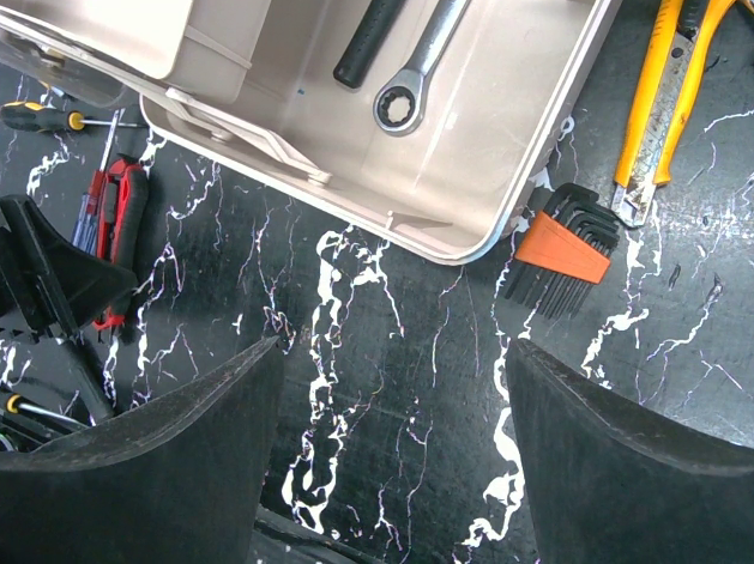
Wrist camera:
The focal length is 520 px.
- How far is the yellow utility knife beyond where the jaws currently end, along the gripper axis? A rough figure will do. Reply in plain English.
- Around 7 inches forward.
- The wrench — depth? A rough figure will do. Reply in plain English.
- Depth: 13 inches.
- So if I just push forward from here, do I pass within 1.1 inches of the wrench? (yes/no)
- no
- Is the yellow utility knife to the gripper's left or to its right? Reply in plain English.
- Right for the yellow utility knife.
